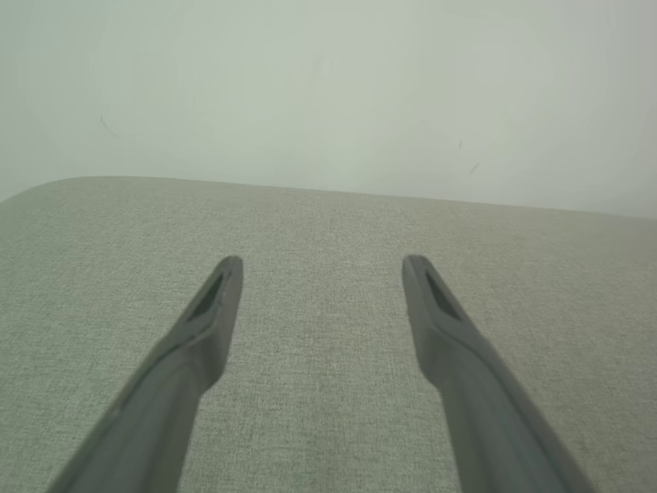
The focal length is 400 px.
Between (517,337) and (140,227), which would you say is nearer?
(517,337)

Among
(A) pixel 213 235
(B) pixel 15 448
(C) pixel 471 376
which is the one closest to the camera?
(C) pixel 471 376

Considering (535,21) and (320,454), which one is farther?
(535,21)

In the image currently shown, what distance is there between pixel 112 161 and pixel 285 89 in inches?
11.92

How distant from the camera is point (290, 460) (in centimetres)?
18.7

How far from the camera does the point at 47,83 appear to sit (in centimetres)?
56.4

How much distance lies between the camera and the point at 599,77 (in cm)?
58.7

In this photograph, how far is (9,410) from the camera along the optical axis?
19.1 cm

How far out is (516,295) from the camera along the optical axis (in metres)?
0.31

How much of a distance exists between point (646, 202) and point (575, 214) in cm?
31.4

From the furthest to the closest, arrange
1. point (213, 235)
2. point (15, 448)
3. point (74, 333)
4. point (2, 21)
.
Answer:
point (2, 21), point (213, 235), point (74, 333), point (15, 448)

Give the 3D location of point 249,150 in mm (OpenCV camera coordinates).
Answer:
(-125, -153, 623)

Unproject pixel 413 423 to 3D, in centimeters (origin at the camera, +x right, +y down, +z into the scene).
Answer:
(4.6, 9.6, 20.8)

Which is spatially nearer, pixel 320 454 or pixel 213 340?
pixel 213 340

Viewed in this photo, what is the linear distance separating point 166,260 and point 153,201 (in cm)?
12.6

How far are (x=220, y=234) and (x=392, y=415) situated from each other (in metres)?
0.22

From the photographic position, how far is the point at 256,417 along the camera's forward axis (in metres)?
0.20

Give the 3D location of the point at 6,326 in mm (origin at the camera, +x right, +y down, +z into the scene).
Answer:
(-208, 52, 238)

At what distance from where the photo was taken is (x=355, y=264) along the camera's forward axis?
323 millimetres

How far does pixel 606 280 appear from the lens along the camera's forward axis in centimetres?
33.9

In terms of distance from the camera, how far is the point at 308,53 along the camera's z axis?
564mm

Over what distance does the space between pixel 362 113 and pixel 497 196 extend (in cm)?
27.2

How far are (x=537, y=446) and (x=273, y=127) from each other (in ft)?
1.97
